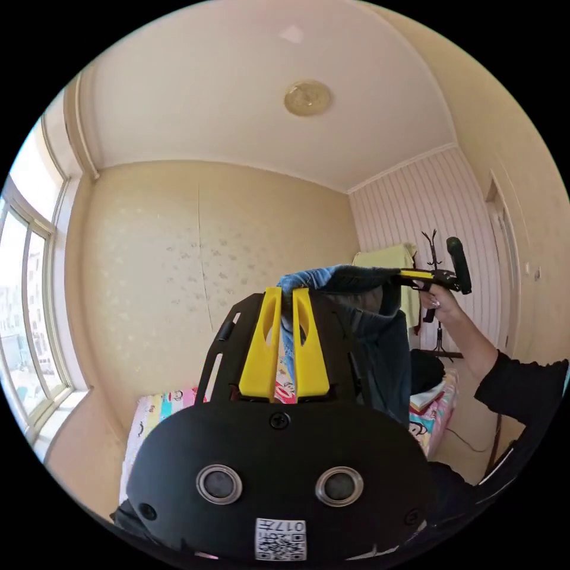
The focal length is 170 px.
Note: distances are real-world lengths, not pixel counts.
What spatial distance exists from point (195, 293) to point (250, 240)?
79.5 centimetres

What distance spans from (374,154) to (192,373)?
11.663ft

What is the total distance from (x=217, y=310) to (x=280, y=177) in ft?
6.412

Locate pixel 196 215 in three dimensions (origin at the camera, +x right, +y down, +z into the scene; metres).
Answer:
(-0.935, -0.780, 1.468)

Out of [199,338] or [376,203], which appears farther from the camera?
[376,203]

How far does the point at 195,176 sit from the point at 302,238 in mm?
1537

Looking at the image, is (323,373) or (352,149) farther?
(352,149)

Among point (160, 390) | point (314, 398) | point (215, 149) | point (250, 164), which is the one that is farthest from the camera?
point (250, 164)

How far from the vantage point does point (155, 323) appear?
1.213 metres

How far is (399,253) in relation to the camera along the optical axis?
6.282 feet

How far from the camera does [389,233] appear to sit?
2.300 metres

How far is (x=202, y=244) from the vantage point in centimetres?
149.2

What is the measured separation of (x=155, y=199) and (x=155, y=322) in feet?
4.015

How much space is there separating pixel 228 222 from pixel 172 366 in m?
1.547

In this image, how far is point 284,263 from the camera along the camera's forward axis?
1957 mm

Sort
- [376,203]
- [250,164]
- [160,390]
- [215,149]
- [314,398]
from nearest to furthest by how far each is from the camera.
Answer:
[314,398], [160,390], [215,149], [250,164], [376,203]

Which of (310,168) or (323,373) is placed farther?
(310,168)

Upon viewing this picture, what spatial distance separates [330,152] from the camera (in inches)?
70.20

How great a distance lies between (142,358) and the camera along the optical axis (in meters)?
1.105

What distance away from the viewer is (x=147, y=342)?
115.2 cm

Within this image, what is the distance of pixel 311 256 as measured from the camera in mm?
2174

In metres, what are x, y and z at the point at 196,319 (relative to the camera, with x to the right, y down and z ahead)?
(-0.842, 0.264, 1.415)

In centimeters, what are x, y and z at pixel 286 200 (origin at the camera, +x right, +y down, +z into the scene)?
(-1.1, -121.0, 206.0)
